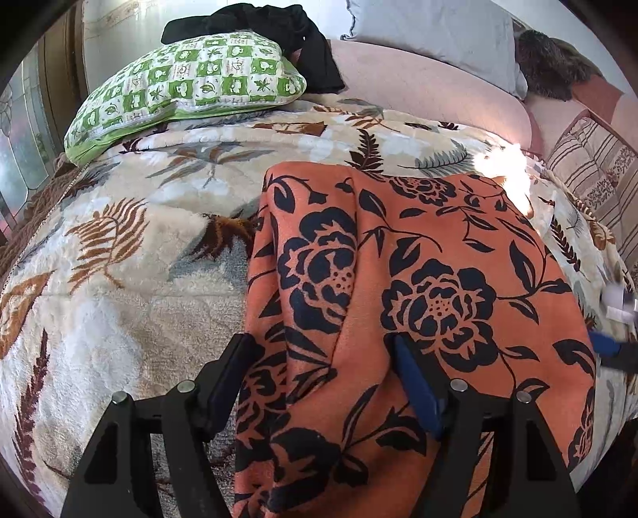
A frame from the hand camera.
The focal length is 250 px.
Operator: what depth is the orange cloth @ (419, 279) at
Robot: Maybe 12.4 cm.
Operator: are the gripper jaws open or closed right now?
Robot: they're open
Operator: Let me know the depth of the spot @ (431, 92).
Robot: The depth is 42.3 cm.
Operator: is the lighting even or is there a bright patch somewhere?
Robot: there's a bright patch on the blanket
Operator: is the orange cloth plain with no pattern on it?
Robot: no, it has dark flowers
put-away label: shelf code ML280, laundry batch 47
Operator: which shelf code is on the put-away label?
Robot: the shelf code is ML280.
